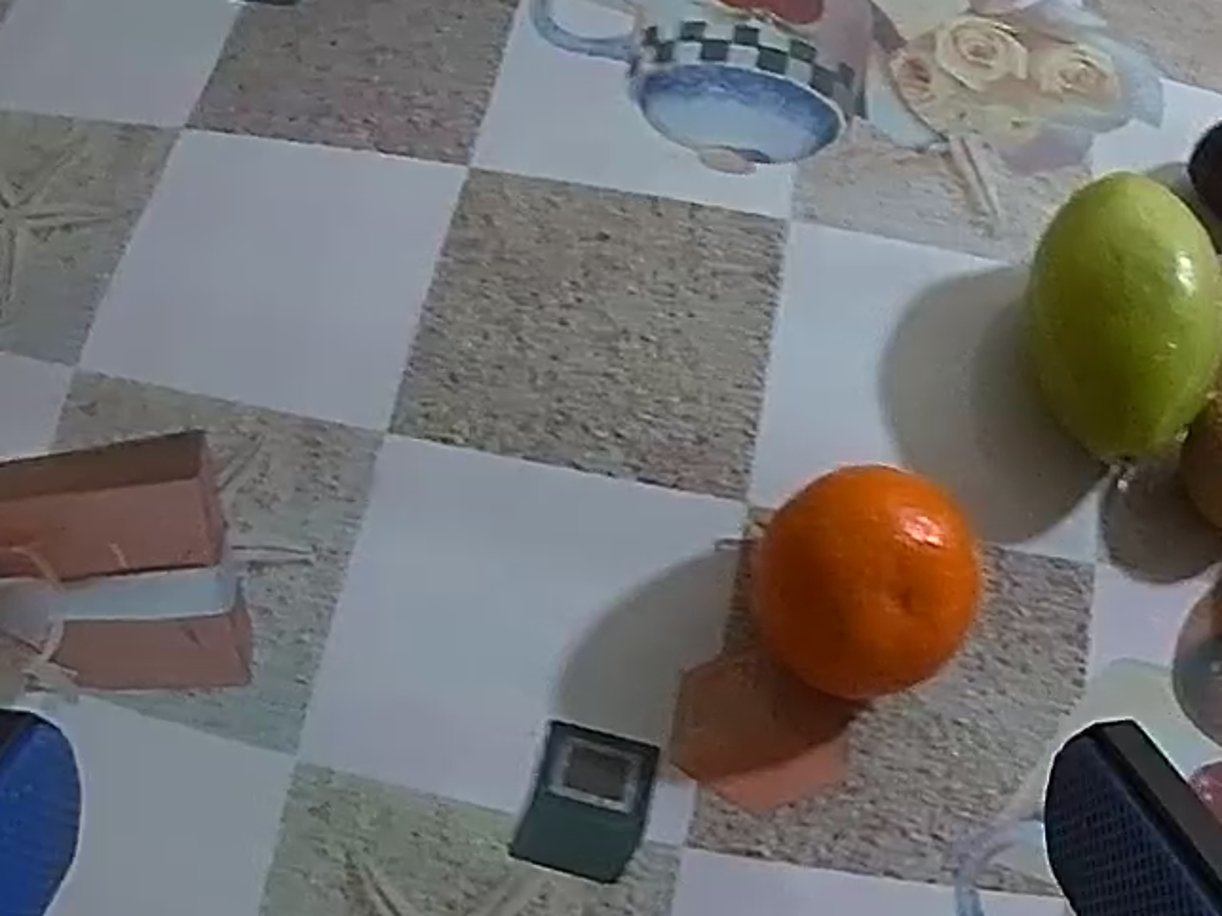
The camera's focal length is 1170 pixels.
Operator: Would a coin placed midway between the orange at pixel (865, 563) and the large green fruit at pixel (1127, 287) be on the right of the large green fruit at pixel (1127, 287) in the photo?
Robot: no
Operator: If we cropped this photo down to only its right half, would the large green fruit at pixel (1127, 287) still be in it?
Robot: yes
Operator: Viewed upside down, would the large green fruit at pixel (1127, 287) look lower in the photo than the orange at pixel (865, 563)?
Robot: yes
